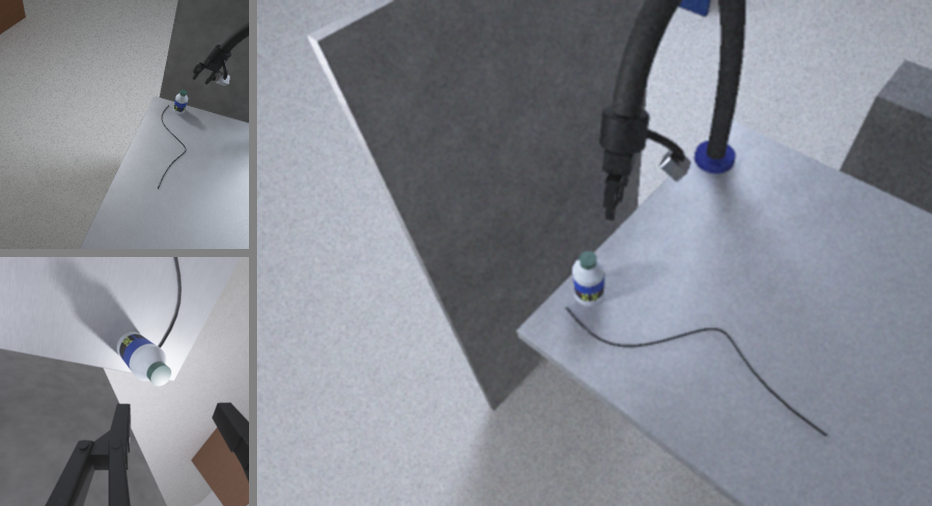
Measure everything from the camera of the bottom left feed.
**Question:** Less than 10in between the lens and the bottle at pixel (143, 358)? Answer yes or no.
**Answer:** yes

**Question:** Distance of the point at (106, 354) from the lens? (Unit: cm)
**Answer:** 27.9cm

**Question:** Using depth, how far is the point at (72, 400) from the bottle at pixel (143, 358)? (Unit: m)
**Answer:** 0.426m

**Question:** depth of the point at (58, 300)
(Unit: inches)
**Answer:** 8.5in

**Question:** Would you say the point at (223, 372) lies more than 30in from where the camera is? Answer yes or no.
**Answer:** yes

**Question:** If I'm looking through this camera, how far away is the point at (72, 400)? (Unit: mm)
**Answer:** 562mm

